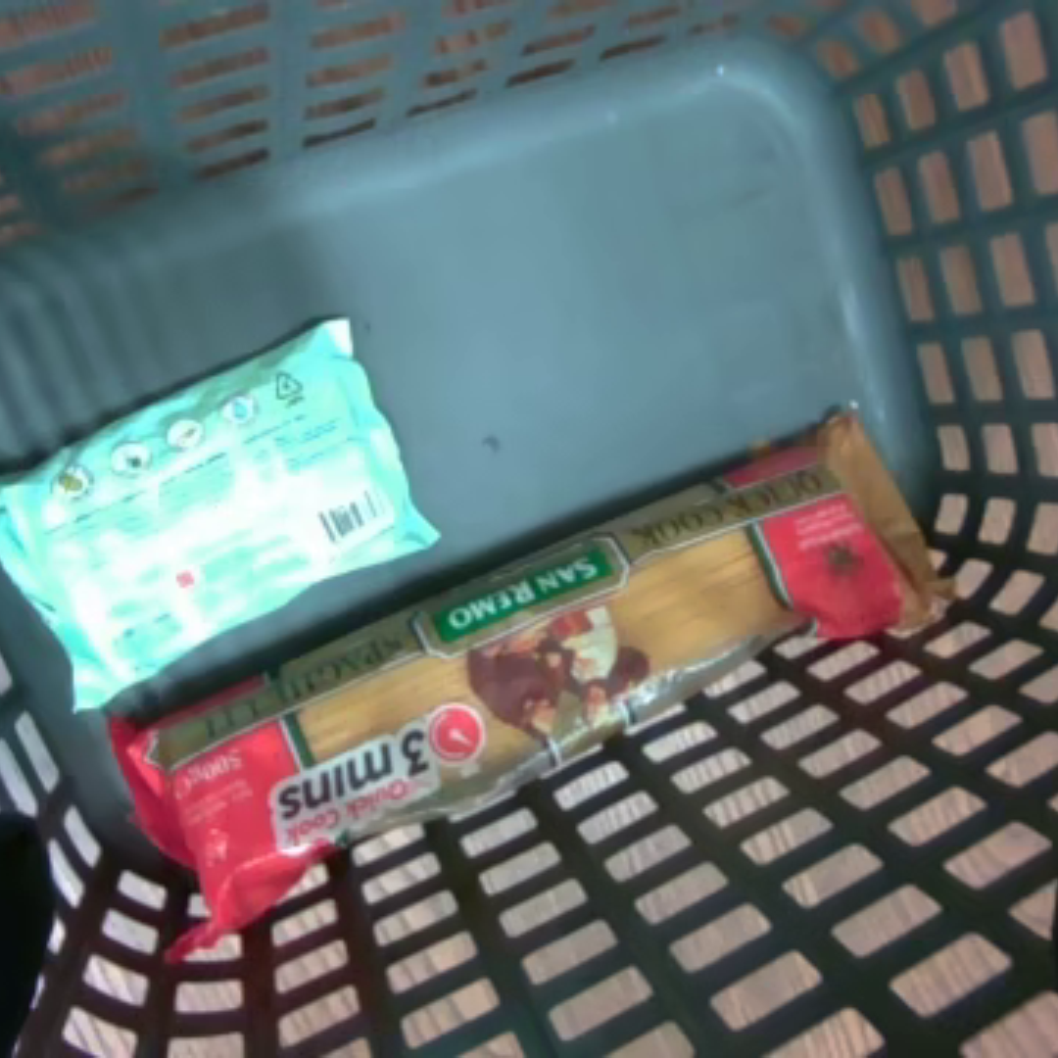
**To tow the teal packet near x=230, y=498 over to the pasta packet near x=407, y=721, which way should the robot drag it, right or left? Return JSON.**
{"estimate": "right"}

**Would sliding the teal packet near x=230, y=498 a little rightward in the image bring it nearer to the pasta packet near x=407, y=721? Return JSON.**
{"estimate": "yes"}

